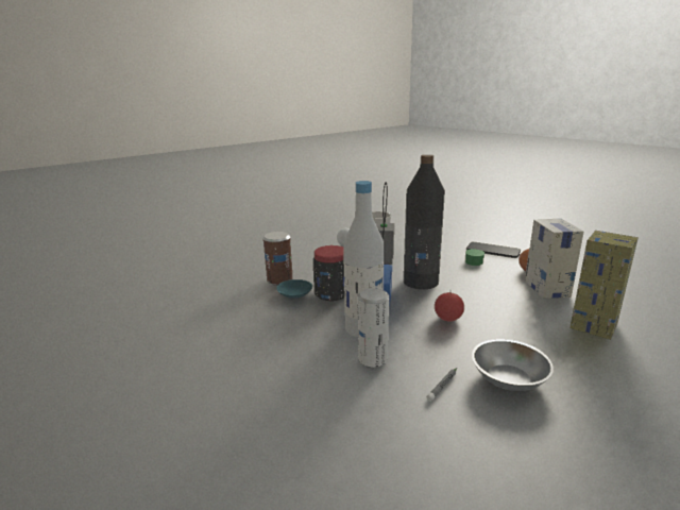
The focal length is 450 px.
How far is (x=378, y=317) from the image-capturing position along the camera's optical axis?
747 millimetres

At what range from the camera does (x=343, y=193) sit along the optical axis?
1960mm

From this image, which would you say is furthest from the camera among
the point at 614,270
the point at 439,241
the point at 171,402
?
the point at 439,241

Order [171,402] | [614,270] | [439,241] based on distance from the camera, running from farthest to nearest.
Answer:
[439,241] > [614,270] > [171,402]

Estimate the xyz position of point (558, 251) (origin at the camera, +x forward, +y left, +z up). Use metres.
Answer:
(0.973, -0.476, 0.008)

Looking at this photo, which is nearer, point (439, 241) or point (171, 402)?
point (171, 402)

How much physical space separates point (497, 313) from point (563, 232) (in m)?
0.226

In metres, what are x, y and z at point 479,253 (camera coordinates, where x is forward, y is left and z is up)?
(1.203, -0.376, 0.004)

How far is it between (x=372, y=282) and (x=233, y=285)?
0.431 metres

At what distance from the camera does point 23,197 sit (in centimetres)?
203.3

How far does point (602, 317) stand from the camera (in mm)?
849

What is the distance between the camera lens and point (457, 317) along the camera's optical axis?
908 mm

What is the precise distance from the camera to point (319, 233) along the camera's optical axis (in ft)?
4.836

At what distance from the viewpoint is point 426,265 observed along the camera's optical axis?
1.047 m

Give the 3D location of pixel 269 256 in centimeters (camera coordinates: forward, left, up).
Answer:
(108.1, 17.1, -0.4)

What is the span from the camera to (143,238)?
4.798ft

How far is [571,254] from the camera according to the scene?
978mm

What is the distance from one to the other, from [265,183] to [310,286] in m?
1.242

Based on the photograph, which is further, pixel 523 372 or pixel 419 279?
pixel 419 279

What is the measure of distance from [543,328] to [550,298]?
0.149 metres

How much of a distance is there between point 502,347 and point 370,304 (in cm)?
25.8

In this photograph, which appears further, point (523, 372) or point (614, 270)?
point (614, 270)

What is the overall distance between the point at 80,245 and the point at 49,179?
1299 millimetres
